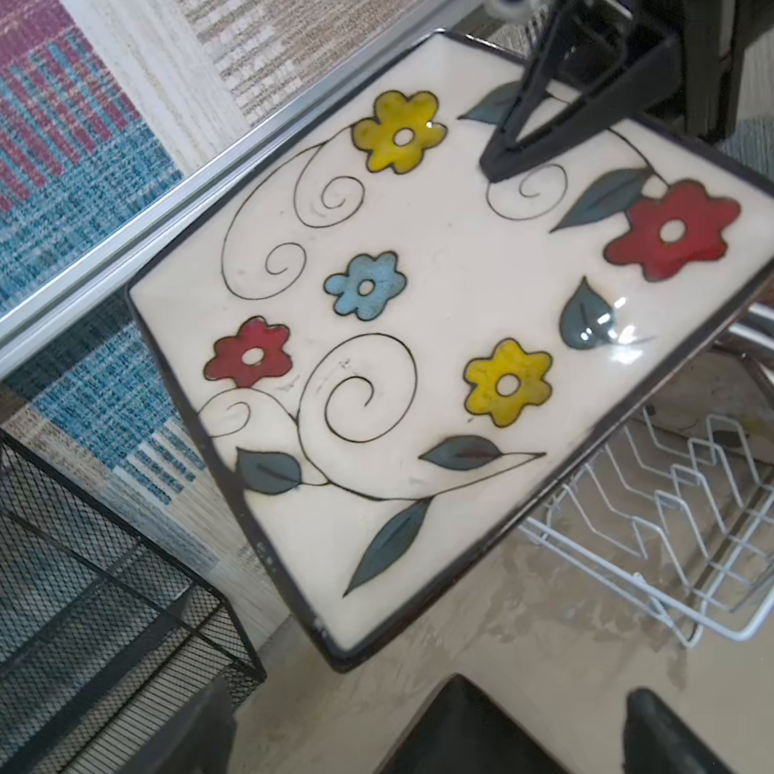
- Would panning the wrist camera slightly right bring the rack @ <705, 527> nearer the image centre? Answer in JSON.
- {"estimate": "yes"}
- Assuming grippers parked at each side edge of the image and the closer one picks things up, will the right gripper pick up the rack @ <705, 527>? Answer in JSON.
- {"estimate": "yes"}
